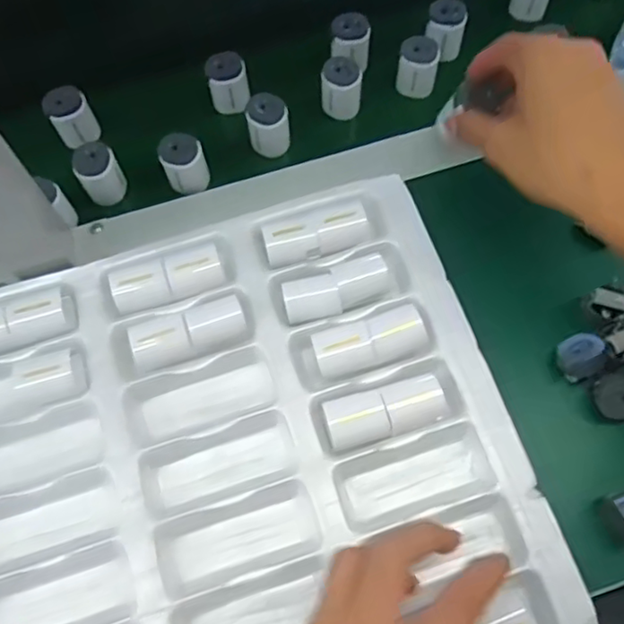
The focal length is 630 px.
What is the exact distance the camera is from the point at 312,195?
0.448 meters

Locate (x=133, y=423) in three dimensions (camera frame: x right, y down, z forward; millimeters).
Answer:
(-111, 69, 389)

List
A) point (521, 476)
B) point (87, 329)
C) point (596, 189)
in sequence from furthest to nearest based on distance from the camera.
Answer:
point (87, 329), point (521, 476), point (596, 189)

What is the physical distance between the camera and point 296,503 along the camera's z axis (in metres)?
0.385

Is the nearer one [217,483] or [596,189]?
[596,189]

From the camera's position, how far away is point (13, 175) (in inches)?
14.51

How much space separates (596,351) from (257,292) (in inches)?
8.59

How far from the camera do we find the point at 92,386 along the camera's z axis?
39.9 cm

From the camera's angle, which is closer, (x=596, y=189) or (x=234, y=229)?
(x=596, y=189)

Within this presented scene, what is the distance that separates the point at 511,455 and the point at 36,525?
297 millimetres

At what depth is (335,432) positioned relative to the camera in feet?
1.231

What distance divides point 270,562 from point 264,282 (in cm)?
17.4

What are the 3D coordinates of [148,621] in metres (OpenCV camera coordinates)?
(-0.090, 0.170, 0.344)

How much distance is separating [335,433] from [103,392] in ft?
0.486

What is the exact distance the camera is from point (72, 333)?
40.6 cm

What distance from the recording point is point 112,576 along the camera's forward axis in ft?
1.272

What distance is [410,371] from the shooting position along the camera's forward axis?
15.56 inches

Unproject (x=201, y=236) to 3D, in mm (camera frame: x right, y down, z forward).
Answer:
(-75, -51, 427)

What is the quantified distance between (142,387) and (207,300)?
69 millimetres

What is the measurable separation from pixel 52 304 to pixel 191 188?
13.5cm

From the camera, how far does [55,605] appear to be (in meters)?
0.375

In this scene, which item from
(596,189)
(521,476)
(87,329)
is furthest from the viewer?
(87,329)

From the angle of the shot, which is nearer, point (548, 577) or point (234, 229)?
point (548, 577)
